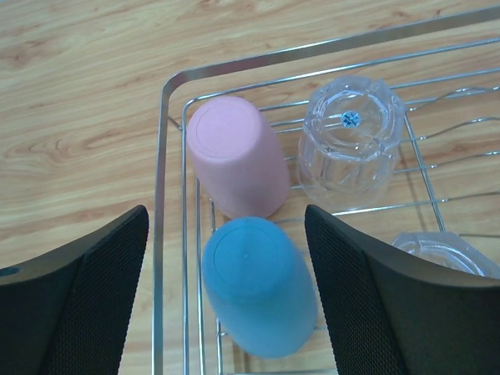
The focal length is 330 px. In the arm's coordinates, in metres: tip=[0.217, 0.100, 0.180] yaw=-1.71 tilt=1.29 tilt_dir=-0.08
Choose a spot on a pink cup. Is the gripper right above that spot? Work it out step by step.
Pink cup: at (239, 164)
Spot straight below the gripper: (242, 236)
Gap right in the image ≈ -0.003 m
Gap up in the image ≈ 0.049 m
Image right, in the arm's axes = (cos(yaw), sin(yaw)) = (cos(-1.71), sin(-1.71)) = (-0.139, -0.990)
Image up, in the arm's axes = (-sin(yaw), cos(yaw)) = (0.990, -0.139)
Move = gap right × image right + gap up × image up = -0.003 × (-0.139, -0.990) + 0.049 × (0.990, -0.139) = (0.049, -0.004) m
Goal = tip + move = (0.217, 0.100) + (0.049, -0.004) = (0.266, 0.096) m
Distance to move = √(0.049² + (-0.004)²) = 0.049 m
Lined up (within 0.02 m)? 0.049 ≥ 0.02, so no
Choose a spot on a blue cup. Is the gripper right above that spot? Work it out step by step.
Blue cup: at (258, 281)
Spot straight below the gripper: (242, 236)
Gap right in the image ≈ 0.007 m
Gap up in the image ≈ -0.024 m
Image right, in the arm's axes = (cos(yaw), sin(yaw)) = (cos(-1.71), sin(-1.71)) = (-0.139, -0.990)
Image up, in the arm's axes = (-sin(yaw), cos(yaw)) = (0.990, -0.139)
Move = gap right × image right + gap up × image up = 0.007 × (-0.139, -0.990) + (-0.024) × (0.990, -0.139) = (-0.025, -0.004) m
Goal = tip + move = (0.217, 0.100) + (-0.025, -0.004) = (0.192, 0.096) m
Distance to move = √((-0.025)² + (-0.004)²) = 0.025 m
Lined up (within 0.02 m)? 0.025 ≥ 0.02, so no
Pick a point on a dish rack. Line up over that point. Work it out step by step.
Dish rack: at (445, 184)
Spot straight below the gripper: (242, 236)
Gap right in the image ≈ 0.170 m
Gap up in the image ≈ 0.069 m
Image right, in the arm's axes = (cos(yaw), sin(yaw)) = (cos(-1.71), sin(-1.71)) = (-0.139, -0.990)
Image up, in the arm's axes = (-sin(yaw), cos(yaw)) = (0.990, -0.139)
Move = gap right × image right + gap up × image up = 0.170 × (-0.139, -0.990) + 0.069 × (0.990, -0.139) = (0.045, -0.178) m
Goal = tip + move = (0.217, 0.100) + (0.045, -0.178) = (0.262, -0.078) m
Distance to move = √(0.045² + (-0.178)²) = 0.184 m
Already lined up (within 0.02 m)? 0.184 ≥ 0.02, so no
